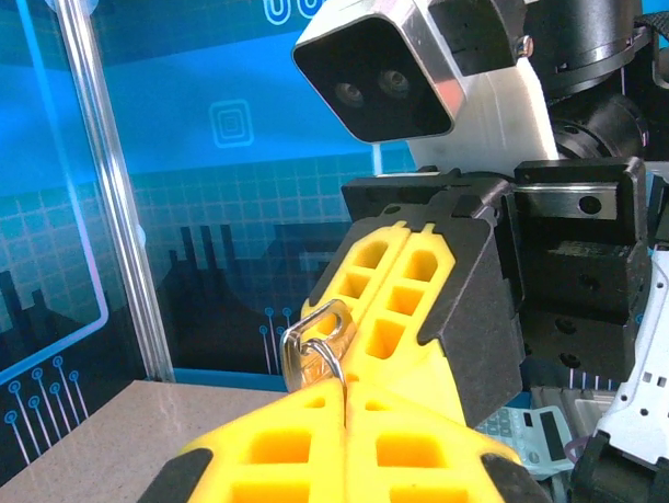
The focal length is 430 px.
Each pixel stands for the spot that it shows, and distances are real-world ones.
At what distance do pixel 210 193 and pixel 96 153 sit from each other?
0.221 m

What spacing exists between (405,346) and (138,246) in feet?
2.732

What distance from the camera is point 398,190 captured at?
0.504 ft

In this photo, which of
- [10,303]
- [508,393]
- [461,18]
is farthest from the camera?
[10,303]

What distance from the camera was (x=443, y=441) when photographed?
6.7 cm

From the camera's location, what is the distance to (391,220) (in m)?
0.141

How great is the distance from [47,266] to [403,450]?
78.4 cm

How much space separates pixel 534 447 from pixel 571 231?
0.534 meters

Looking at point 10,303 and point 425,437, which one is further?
point 10,303

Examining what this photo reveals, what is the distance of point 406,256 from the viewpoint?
12.4cm

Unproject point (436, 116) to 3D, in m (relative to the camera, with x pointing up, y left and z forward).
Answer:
(0.037, -0.028, 0.118)

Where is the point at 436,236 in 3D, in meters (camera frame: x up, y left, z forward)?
(0.004, -0.029, 0.123)

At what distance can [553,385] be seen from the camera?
0.687m

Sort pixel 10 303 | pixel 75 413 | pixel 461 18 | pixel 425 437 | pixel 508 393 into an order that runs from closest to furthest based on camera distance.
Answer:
pixel 425 437 < pixel 461 18 < pixel 508 393 < pixel 10 303 < pixel 75 413

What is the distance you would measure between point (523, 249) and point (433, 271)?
3.5 centimetres

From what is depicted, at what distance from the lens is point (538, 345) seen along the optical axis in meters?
0.144

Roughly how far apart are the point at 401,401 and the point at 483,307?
0.045 m

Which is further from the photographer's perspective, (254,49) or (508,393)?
(254,49)

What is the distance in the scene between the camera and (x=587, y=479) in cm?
36.2

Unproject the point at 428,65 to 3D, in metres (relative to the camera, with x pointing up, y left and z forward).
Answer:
(0.047, -0.024, 0.106)

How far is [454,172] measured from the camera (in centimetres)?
14.6

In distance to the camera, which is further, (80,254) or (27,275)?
(80,254)

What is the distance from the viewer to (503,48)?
108 millimetres
